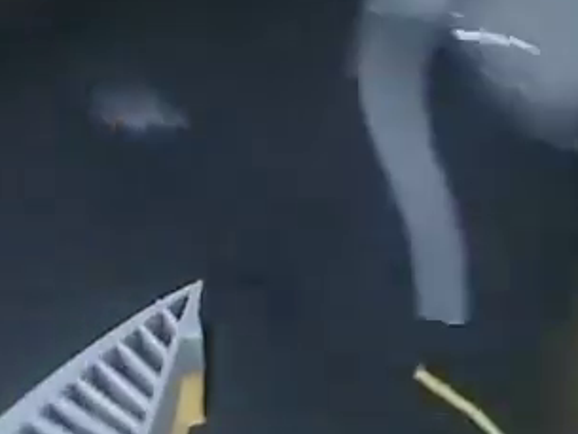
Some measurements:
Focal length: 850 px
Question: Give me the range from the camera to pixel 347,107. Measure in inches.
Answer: 8.0 inches

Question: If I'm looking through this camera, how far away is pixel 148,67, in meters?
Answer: 0.209 meters

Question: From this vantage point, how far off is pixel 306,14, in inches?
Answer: 7.9 inches

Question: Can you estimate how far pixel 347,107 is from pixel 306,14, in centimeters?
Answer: 2.4 centimeters

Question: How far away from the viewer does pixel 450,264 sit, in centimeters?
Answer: 20.4 centimeters

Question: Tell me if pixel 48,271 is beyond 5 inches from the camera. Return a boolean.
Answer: true

